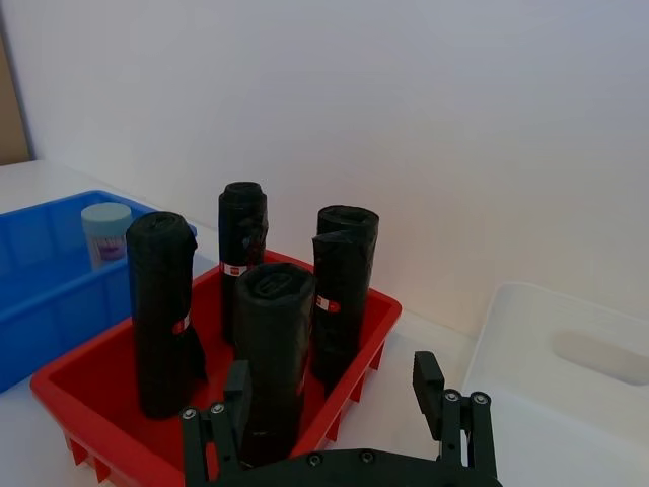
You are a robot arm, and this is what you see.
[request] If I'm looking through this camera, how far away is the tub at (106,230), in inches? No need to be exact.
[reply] 17
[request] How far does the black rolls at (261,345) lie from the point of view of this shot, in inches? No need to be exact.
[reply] 8
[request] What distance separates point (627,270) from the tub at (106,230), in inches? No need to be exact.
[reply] 20
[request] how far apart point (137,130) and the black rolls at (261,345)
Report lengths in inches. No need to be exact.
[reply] 21
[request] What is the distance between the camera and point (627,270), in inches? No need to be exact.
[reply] 14
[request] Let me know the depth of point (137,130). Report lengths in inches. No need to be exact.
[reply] 24
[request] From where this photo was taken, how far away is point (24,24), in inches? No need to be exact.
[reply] 26
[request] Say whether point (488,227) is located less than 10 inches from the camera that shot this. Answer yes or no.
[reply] no
